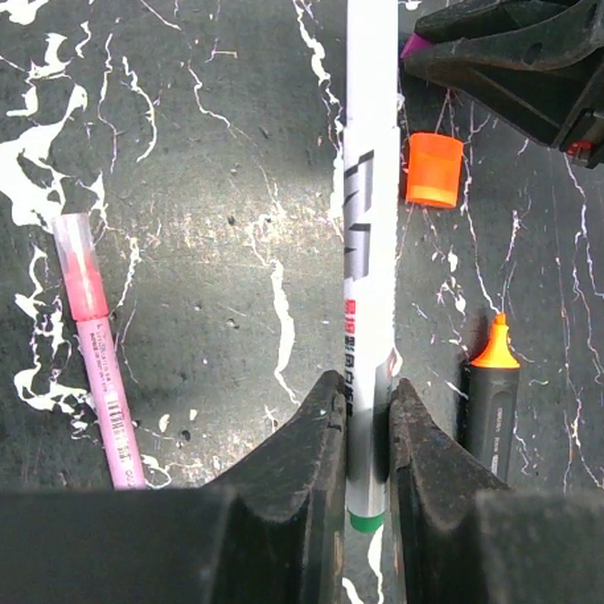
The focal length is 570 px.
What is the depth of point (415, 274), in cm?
28.0
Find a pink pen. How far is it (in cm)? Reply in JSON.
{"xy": [70, 225], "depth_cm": 20.7}
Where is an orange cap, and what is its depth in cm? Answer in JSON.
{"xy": [435, 150], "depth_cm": 26.6}
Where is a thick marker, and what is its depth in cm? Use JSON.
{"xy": [493, 368], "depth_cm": 28.4}
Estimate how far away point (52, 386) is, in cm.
21.4
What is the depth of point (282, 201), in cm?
25.0
